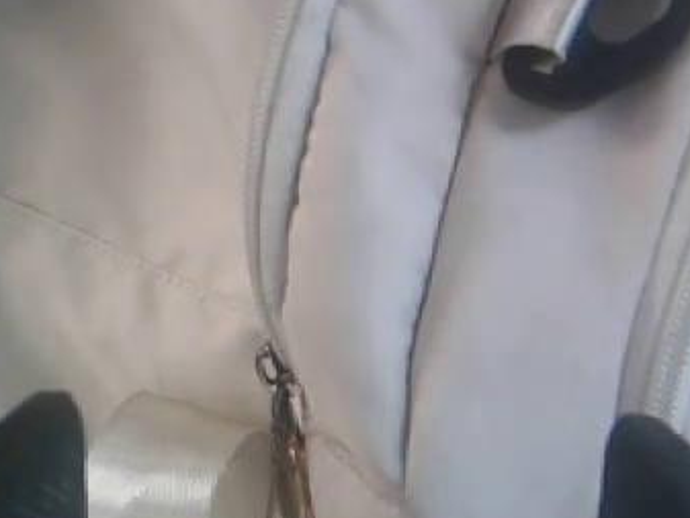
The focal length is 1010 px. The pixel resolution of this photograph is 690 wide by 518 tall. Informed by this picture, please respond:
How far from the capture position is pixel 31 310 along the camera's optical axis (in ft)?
0.973

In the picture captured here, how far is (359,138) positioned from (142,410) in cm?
12.4

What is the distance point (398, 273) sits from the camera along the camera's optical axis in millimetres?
162

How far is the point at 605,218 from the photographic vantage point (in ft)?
0.527

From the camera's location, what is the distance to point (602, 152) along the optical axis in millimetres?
164

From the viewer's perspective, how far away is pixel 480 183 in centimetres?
16.7

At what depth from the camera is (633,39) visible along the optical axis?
16.6 cm

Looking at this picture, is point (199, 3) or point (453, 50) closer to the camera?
point (453, 50)

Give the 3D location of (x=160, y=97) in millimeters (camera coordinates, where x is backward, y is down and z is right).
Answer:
(-316, -51, -58)

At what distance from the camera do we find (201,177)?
308mm

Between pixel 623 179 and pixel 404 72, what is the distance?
4.0 cm

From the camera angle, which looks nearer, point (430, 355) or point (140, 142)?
point (430, 355)

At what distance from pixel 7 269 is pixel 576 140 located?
19.3 centimetres

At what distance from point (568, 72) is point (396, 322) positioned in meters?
0.050

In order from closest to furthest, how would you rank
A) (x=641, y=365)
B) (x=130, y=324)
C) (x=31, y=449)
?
(x=31, y=449) → (x=641, y=365) → (x=130, y=324)

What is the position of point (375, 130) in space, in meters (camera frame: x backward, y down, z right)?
(-0.167, -0.022, 0.005)

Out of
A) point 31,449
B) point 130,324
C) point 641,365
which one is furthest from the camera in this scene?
point 130,324

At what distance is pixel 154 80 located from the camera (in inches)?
12.53

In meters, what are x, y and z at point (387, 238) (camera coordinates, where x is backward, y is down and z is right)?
(-0.163, -0.003, 0.007)

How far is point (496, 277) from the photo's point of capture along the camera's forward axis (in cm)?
16.2

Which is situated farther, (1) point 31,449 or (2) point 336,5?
(2) point 336,5

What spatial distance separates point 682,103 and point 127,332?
0.182m
